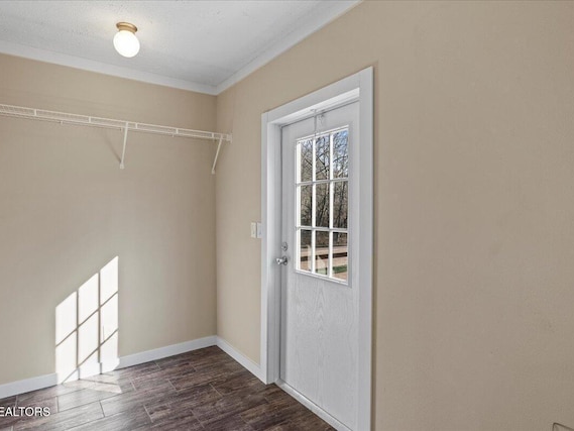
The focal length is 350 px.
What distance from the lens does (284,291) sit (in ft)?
8.39

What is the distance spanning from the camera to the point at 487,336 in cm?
132

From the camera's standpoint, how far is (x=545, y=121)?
3.83 ft

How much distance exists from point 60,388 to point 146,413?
2.63 ft

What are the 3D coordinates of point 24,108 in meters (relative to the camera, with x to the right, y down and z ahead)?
(-1.73, -0.70, 2.29)

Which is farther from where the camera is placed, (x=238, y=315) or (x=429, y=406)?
(x=238, y=315)

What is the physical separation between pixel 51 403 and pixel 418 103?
2849mm

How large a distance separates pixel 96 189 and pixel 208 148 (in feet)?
3.30

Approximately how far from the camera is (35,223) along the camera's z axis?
2.47 m

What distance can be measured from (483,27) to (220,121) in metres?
2.35

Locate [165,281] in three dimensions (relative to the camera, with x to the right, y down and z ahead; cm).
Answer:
(-105, 57, 304)

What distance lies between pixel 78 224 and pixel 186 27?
1.62 metres

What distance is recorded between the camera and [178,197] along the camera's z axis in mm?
3079

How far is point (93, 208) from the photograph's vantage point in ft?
8.84

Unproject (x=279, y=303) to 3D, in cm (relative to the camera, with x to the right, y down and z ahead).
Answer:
(-5, 64, 258)

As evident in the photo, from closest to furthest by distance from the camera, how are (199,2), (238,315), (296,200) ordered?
1. (199,2)
2. (296,200)
3. (238,315)

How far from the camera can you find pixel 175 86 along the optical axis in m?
3.06

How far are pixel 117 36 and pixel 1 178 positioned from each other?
4.13 feet

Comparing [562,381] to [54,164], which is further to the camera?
[54,164]

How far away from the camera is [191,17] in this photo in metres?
2.09

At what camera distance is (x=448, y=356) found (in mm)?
1447

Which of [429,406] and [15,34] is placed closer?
[429,406]

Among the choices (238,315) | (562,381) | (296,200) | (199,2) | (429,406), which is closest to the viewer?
(562,381)
